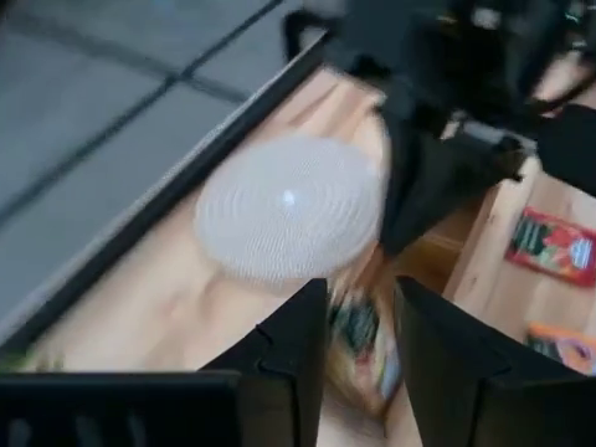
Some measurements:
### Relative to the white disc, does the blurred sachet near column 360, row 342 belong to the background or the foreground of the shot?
The foreground

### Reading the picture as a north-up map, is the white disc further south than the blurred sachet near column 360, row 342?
No

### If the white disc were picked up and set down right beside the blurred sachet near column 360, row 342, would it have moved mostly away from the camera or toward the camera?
Toward the camera

